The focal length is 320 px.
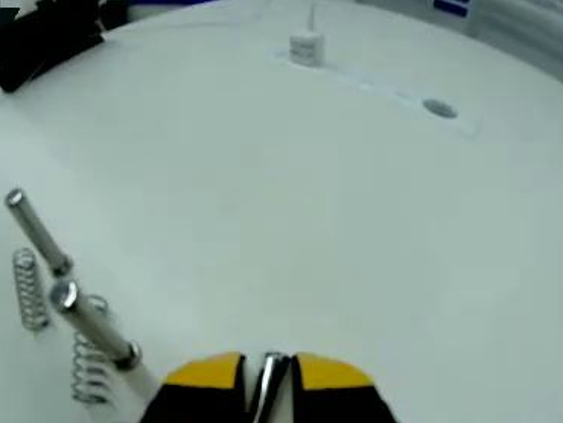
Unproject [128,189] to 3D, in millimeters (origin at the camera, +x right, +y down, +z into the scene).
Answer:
(-105, -15, 202)

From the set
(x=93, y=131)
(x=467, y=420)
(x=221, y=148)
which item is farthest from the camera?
(x=93, y=131)

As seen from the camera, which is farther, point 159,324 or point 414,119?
point 414,119

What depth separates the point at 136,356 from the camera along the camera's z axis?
123 millimetres

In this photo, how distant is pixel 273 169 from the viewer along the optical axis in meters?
0.219

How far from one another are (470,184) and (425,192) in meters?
0.047

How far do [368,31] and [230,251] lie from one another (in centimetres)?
54.4

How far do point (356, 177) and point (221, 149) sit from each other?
0.101m

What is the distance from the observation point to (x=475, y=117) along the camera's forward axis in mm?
297

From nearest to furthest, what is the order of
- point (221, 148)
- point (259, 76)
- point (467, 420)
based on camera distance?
point (467, 420) → point (221, 148) → point (259, 76)

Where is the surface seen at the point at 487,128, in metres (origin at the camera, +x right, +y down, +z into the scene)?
(0.222, -0.087, 0.283)

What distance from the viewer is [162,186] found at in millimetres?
205

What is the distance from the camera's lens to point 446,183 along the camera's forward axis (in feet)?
0.708

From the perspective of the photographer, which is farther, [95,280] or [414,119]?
[414,119]

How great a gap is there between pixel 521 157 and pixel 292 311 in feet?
0.899

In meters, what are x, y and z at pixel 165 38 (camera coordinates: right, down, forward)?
(-0.200, -0.299, 0.470)

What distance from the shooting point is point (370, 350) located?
0.434ft

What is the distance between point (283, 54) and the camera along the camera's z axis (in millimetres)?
393

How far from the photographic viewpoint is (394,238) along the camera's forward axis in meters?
0.179

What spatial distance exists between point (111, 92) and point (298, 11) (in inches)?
19.86

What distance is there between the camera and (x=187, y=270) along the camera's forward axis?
0.526 ft

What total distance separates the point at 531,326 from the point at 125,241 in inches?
9.58
